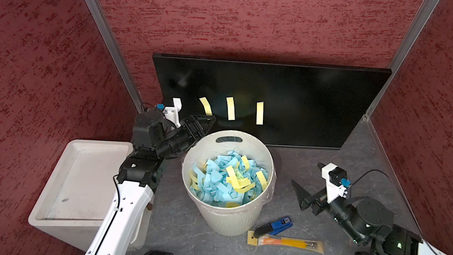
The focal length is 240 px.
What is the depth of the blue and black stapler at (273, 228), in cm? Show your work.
Endpoints: (253, 234), (293, 222)
Real span ≈ 15.3 cm
Apparent span = √((293 − 253)² + (234 − 222)²) = 42 px
Distance = focal length × real span / apparent span = 240 × 15.3 / 42 = 87.4 cm
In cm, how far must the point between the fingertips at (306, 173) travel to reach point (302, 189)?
7.1
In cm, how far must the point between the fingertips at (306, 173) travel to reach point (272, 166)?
9.5
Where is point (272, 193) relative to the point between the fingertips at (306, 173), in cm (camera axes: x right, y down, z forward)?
-9.1, 6.3, 1.9
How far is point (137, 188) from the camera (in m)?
0.48
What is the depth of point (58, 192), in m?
0.68
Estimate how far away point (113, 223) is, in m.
0.43
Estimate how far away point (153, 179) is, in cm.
51.2
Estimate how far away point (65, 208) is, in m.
0.65
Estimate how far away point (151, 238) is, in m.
0.84
